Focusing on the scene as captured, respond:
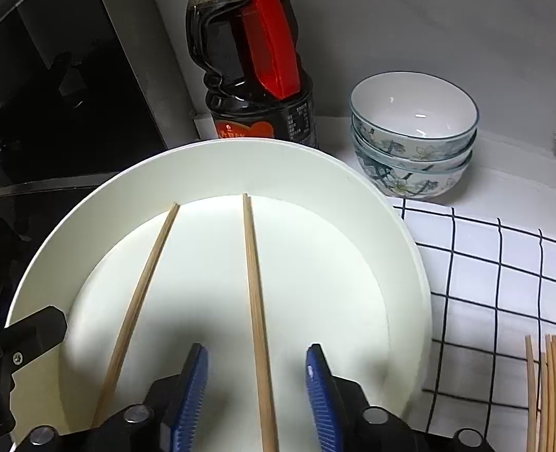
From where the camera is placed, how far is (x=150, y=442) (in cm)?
6.0

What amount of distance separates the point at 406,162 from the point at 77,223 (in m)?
0.28

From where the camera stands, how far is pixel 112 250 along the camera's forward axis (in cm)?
27.5

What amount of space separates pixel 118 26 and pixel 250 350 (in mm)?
317

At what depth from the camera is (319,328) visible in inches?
7.85

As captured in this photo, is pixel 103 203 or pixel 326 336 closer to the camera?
pixel 326 336

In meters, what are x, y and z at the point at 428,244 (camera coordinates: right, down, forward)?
(0.125, 0.011, 0.247)

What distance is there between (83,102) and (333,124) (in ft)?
0.97

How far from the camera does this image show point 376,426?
0.07 metres

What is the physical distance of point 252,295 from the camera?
22.0 centimetres

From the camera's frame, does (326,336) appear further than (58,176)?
No

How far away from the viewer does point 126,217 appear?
277 millimetres

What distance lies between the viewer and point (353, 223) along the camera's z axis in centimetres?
22.9

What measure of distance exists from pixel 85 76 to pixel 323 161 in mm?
278

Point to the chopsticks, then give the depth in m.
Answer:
(261, 343), 0.195 m

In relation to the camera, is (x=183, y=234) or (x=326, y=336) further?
(x=183, y=234)

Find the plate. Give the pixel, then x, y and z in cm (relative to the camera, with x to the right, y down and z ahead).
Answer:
(405, 260), at (7.2, 1.7, 17.0)

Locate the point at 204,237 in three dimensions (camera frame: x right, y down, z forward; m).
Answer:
(-0.062, 0.009, 0.266)

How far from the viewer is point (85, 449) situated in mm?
55
